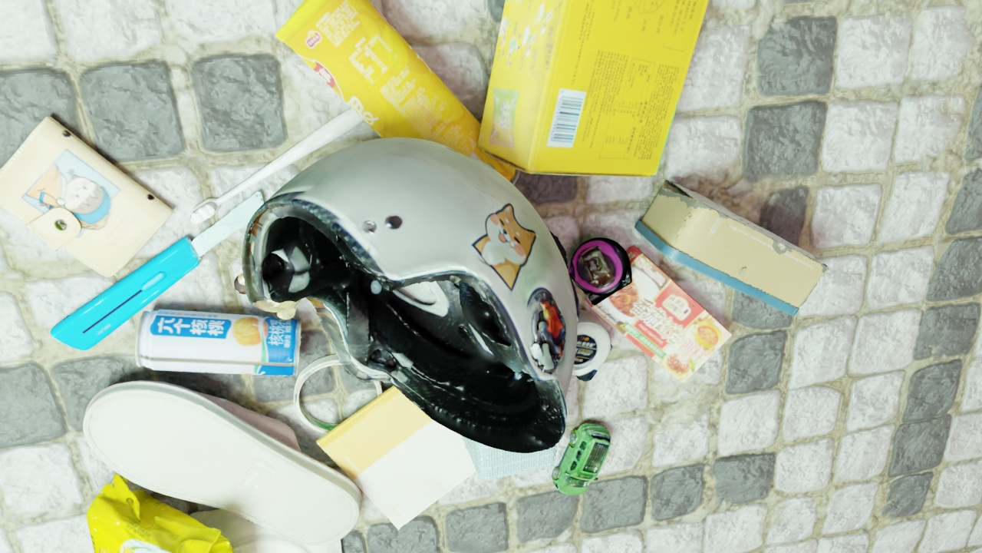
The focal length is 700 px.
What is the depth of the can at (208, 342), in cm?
62.8
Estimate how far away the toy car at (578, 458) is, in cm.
78.1
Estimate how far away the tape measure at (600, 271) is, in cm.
67.2
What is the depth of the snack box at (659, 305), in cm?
72.9
